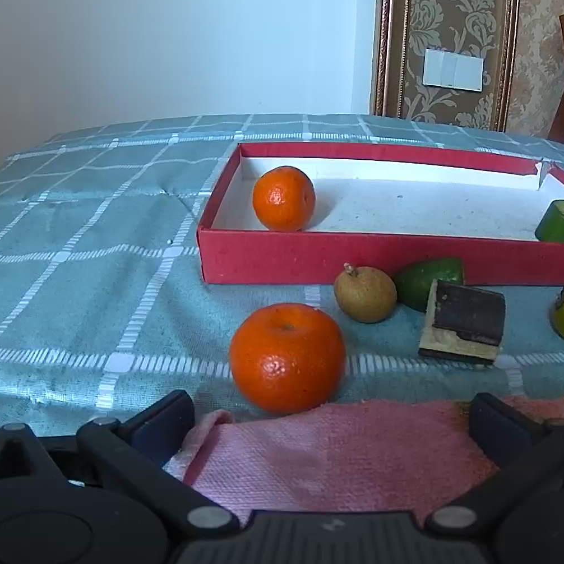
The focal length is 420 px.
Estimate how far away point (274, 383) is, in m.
0.14
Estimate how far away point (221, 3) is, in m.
0.71
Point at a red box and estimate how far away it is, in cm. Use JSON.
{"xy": [438, 203], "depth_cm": 34.4}
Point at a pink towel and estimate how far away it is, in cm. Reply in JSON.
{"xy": [370, 456], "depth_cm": 12.3}
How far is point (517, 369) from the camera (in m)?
0.18
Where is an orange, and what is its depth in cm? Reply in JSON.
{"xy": [286, 355], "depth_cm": 14.4}
